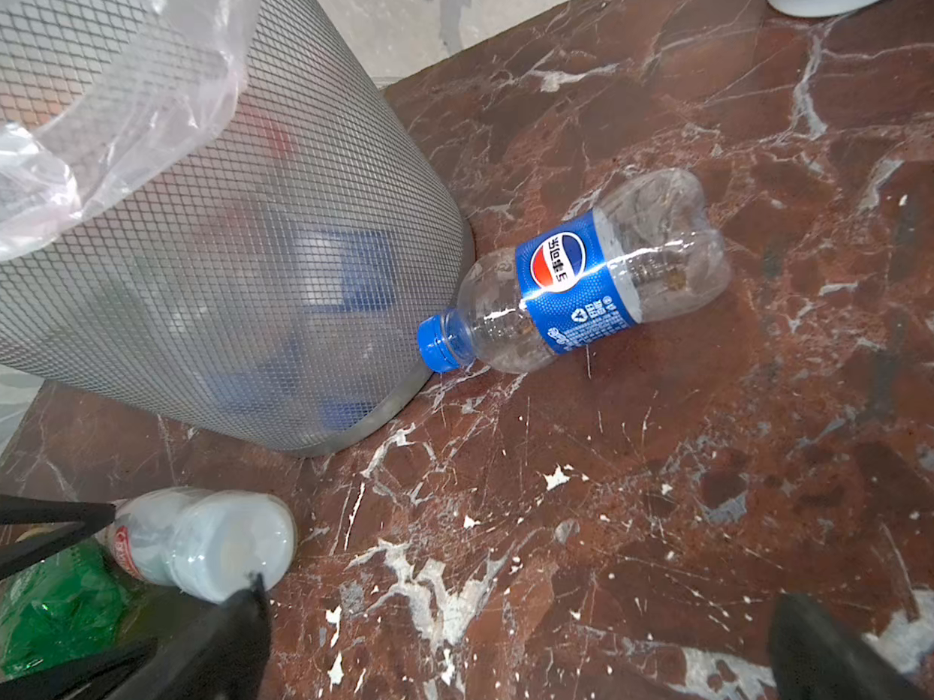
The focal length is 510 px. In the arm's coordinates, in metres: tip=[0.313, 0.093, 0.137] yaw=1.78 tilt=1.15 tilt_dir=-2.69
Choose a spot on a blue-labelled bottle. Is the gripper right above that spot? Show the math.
Blue-labelled bottle: pixel (628, 266)
Where the gripper would land: (672, 661)
Offset right in the picture: about 0.020 m (measured parallel to the ground, though from here the point appears left of the landing spot)
Offset up in the picture: about 0.130 m
Picture right, in the arm's axes = (cos(yaw), sin(yaw)) = (cos(1.78), sin(1.78)) = (-0.208, 0.978)
Picture up, in the arm's axes = (-sin(yaw), cos(yaw)) = (-0.978, -0.208)
Move = offset right * picture right + offset up * picture up = 0.020 * (-0.208, 0.978) + 0.130 * (-0.978, -0.208) = (-0.131, -0.007) m
Target = tip + move = (0.313, 0.093) + (-0.131, -0.007) = (0.182, 0.086) m
Length of the move = sqrt((-0.131)^2 + (-0.007)^2) = 0.131 m
Lined up (within 0.02 m)? 0.131 >= 0.02, so no
